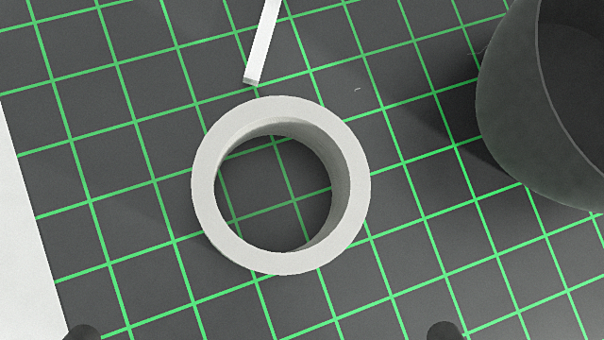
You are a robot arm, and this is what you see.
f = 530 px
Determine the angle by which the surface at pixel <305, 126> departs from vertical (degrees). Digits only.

0

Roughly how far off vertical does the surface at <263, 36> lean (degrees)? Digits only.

90

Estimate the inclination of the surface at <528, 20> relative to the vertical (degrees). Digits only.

1

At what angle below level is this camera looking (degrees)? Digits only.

77

